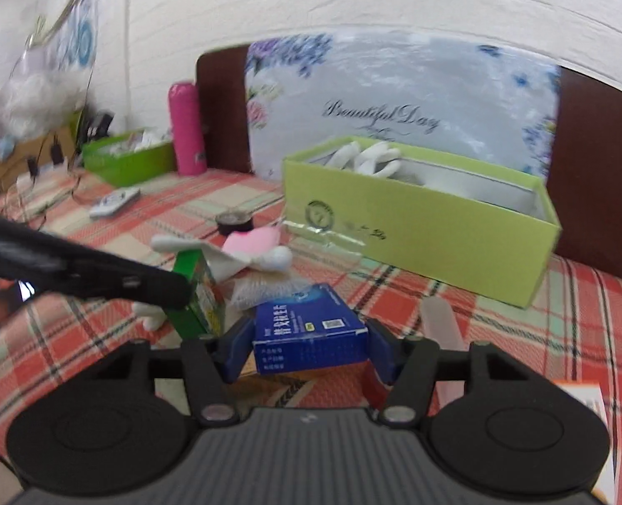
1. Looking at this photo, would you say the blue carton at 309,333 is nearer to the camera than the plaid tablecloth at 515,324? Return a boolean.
True
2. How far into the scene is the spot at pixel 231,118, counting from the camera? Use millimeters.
542 mm
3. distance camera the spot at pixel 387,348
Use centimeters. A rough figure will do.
10 cm
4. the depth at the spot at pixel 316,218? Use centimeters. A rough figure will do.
33 cm
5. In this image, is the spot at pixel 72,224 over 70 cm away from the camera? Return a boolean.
False
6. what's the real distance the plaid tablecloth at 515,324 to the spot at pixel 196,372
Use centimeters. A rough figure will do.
26 cm
